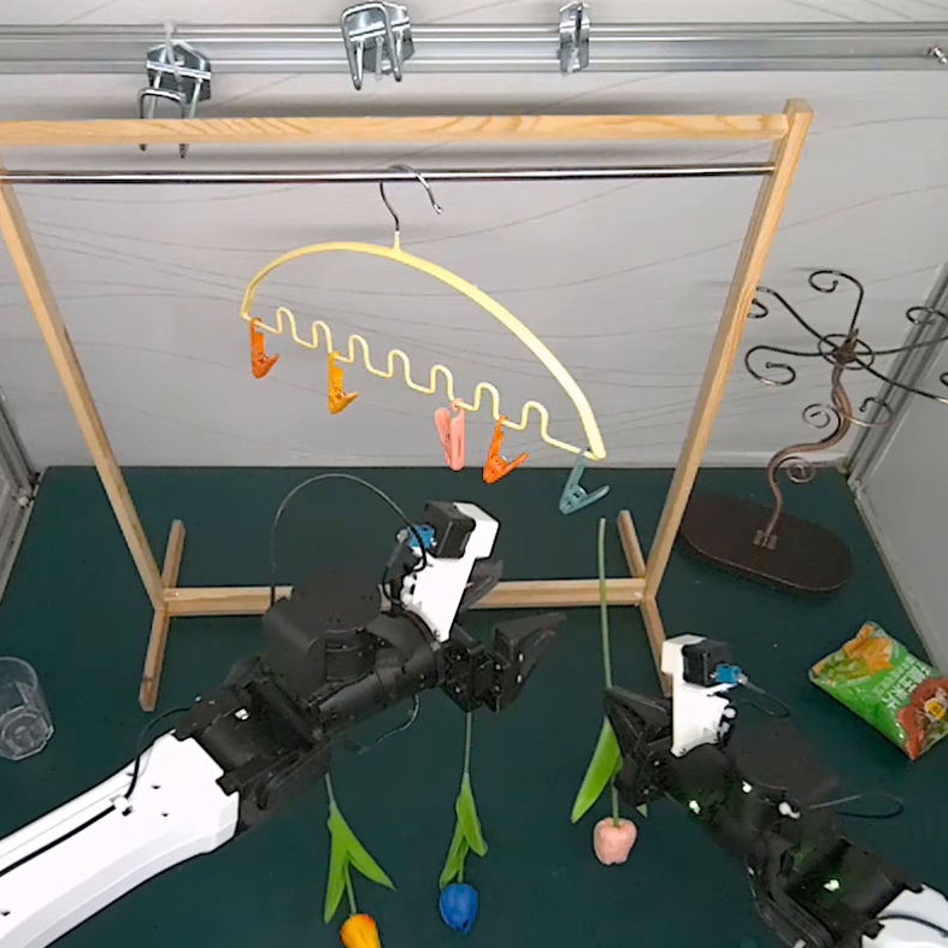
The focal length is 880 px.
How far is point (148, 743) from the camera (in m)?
0.54
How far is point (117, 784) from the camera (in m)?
0.51
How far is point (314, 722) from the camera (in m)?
0.56
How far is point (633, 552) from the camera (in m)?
1.13
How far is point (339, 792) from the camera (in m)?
0.93
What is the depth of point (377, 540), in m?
1.17
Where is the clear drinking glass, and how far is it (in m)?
(6, 711), 0.992 m
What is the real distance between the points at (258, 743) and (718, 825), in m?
0.37
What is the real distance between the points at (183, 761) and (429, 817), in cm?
43.1
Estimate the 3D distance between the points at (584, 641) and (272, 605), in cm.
35.9
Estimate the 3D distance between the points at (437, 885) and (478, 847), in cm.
6.1
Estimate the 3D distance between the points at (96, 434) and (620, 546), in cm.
66.9
